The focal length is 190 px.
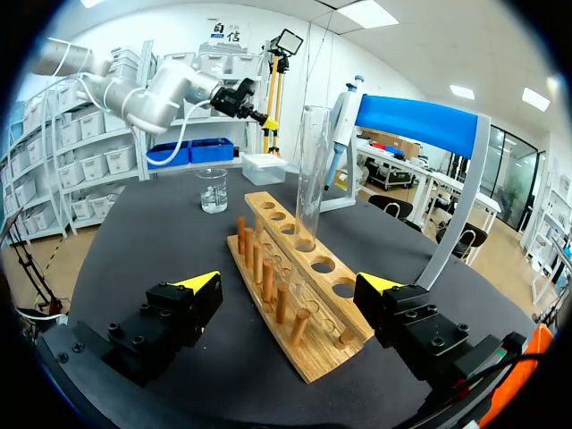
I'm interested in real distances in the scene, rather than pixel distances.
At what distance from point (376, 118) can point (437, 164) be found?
5928mm

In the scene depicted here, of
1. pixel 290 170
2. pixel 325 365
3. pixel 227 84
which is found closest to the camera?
pixel 325 365

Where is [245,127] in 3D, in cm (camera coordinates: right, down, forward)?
(-55.2, -100.6, 214.8)

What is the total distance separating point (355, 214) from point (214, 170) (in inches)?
13.31

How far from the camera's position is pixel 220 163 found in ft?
5.423

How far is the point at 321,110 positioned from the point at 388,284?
0.120 metres

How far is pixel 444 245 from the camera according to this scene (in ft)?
0.566

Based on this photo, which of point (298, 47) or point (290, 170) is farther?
point (298, 47)

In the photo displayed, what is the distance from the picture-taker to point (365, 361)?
136 mm

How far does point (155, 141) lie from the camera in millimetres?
1680

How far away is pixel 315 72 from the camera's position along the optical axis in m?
2.231

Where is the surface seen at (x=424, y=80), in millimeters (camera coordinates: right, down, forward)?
(3181, -3000, 2783)

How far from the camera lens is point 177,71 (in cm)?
28.0

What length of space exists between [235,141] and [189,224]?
6.883 feet

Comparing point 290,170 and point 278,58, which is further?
point 278,58

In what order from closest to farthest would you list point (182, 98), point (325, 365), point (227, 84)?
point (325, 365) → point (182, 98) → point (227, 84)

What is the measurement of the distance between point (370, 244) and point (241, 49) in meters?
2.469

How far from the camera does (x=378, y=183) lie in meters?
3.163

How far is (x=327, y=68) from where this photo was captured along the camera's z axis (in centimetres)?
227.2

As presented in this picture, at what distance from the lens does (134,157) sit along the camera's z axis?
1353 millimetres

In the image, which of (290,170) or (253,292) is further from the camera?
(290,170)

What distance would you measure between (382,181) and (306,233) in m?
3.264

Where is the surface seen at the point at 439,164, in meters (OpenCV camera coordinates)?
(4.433, -1.289, 4.182)
